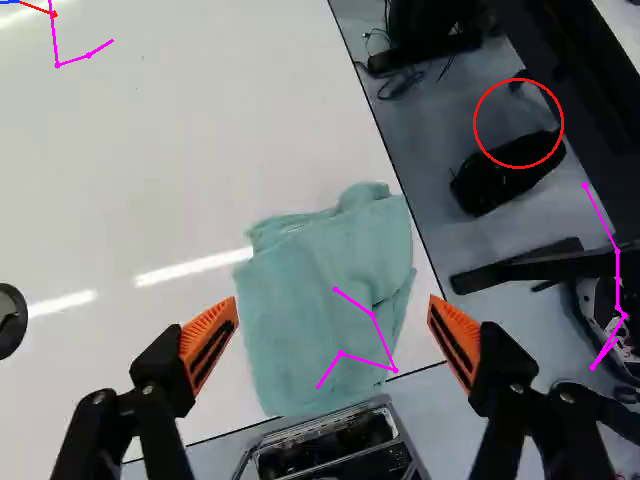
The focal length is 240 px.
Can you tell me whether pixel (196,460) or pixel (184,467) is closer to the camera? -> Pixel (184,467)
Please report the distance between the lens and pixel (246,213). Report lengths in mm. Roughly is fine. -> 280 mm
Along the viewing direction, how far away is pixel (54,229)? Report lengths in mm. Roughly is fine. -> 281 mm
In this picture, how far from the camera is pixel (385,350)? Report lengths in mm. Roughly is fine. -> 235 mm
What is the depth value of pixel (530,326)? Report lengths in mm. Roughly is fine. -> 1007 mm
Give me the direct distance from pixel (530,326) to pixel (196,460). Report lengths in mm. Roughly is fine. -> 1426 mm
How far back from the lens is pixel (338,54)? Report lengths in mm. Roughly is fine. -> 309 mm
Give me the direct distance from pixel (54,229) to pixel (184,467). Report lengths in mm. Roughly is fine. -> 364 mm
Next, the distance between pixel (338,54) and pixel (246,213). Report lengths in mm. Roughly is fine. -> 242 mm
